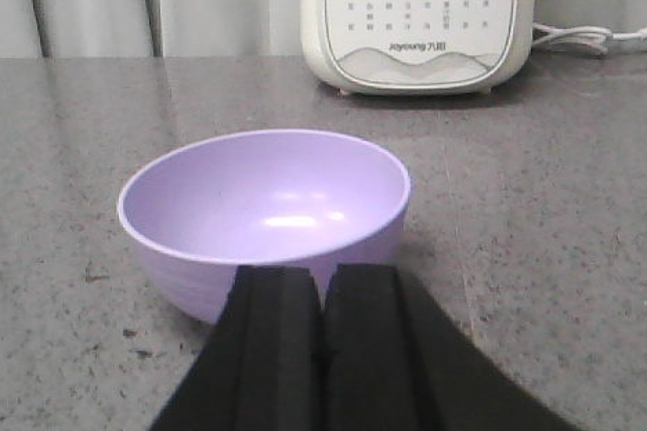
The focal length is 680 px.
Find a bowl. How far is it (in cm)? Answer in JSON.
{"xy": [311, 199], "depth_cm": 36.4}
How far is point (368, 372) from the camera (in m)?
0.084
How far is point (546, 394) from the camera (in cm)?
26.7
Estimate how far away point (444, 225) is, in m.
0.392
